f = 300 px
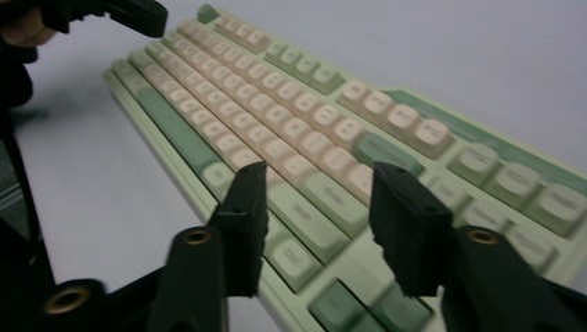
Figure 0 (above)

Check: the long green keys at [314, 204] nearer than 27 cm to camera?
Yep
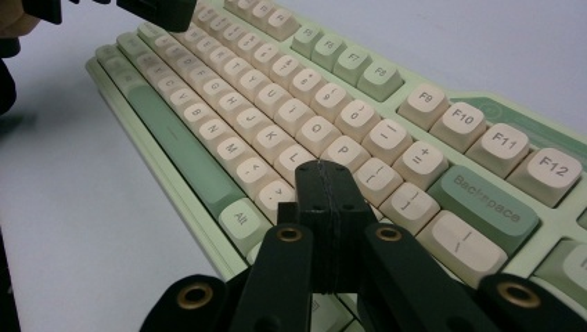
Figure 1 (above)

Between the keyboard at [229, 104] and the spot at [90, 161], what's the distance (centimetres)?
11.2 cm
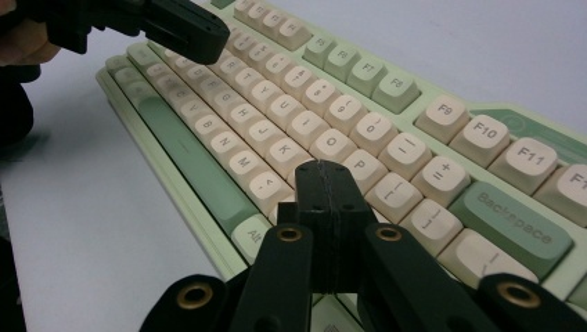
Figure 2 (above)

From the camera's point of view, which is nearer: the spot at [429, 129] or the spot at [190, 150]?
The spot at [429, 129]
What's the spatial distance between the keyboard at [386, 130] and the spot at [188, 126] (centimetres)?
11.1 cm
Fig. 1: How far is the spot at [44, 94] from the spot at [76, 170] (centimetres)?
10.9 cm
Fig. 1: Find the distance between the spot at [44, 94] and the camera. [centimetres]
25.8 cm
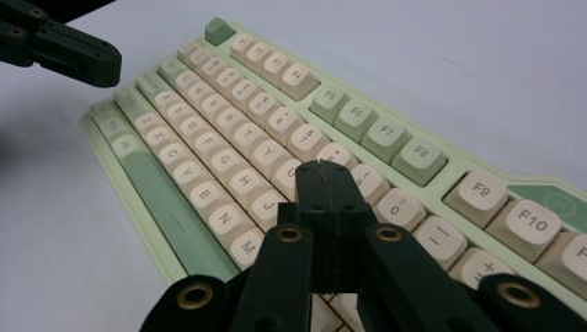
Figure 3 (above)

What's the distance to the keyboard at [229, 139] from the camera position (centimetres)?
17.4 cm
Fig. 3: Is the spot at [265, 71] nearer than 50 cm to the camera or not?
Yep
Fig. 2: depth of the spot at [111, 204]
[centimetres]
18.6 cm
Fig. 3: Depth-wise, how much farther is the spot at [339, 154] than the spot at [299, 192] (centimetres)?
5.8 cm
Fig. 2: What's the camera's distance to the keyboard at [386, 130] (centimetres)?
14.0 cm
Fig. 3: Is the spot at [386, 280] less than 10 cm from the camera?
Yep
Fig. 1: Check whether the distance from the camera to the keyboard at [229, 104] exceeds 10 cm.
Yep
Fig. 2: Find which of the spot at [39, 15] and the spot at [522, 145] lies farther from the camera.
The spot at [39, 15]
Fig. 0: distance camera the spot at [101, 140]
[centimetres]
26.3 cm
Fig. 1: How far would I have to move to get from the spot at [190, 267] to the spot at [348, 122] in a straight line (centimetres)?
10.7 cm
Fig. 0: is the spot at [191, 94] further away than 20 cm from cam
Yep
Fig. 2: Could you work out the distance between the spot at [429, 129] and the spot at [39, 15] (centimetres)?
19.6 cm
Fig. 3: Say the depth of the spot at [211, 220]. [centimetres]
14.0 cm
